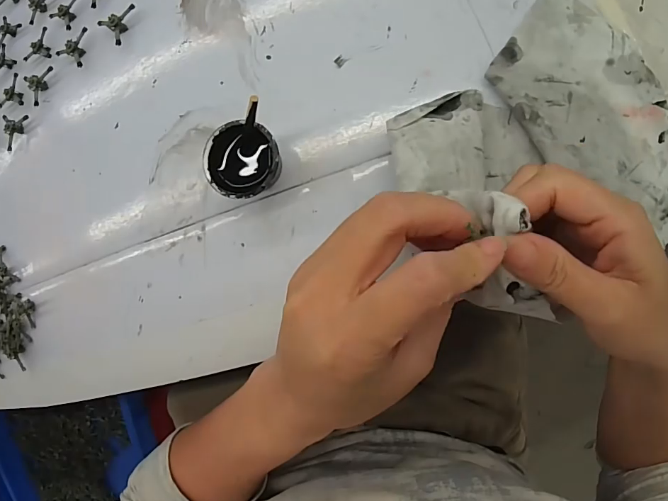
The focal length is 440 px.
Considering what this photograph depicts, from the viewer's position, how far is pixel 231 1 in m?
0.229

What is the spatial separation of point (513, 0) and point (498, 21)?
0.021 m

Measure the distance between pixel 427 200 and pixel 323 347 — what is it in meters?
0.062

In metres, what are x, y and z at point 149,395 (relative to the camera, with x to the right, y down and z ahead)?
(-0.234, 0.189, 0.500)

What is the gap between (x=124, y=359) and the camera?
25.5cm

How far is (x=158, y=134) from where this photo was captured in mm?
239

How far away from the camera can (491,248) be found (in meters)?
0.152

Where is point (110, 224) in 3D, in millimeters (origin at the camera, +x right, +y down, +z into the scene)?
(-139, -14, 245)

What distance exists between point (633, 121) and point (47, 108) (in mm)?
386

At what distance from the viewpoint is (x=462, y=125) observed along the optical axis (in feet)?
0.668

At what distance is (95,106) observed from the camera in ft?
0.793

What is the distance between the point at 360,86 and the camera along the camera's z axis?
8.95 inches

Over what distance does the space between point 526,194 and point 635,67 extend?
0.466ft

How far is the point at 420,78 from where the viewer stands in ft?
0.734

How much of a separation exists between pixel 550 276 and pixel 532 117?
0.094 m

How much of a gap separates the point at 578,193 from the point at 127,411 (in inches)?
22.11

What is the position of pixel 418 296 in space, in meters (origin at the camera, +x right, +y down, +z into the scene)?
(0.026, 0.014, 0.131)

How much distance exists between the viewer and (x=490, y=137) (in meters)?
0.220
